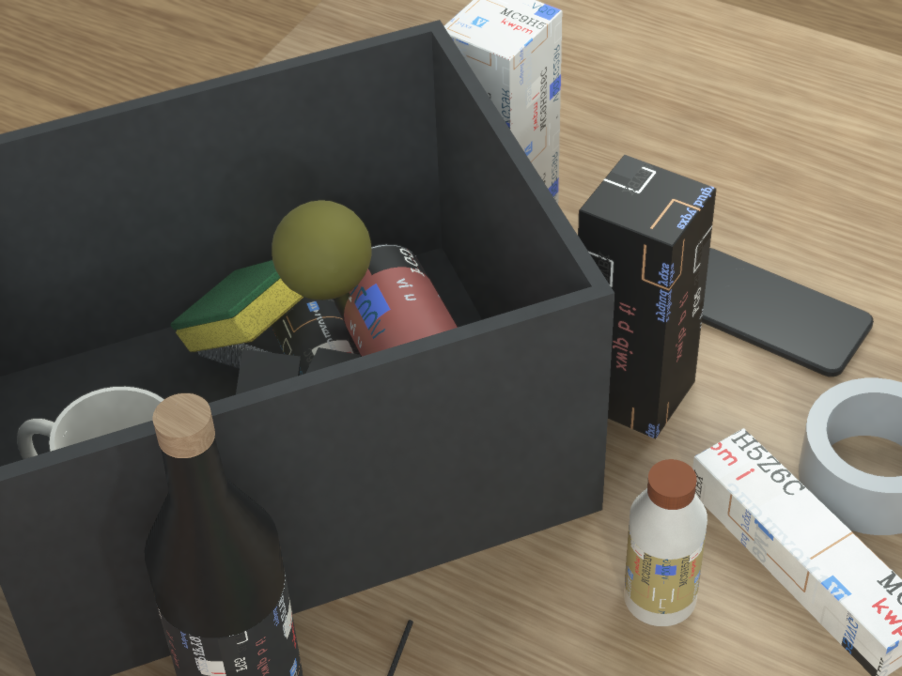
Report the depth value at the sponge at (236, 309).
~46.1 inches
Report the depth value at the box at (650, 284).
~45.0 inches
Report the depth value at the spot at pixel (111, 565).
~41.4 inches
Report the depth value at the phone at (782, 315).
~52.0 inches
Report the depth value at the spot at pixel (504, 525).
~46.3 inches
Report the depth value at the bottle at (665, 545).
~42.4 inches
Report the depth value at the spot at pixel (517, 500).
~45.8 inches
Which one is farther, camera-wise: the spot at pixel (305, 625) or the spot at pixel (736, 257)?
the spot at pixel (736, 257)
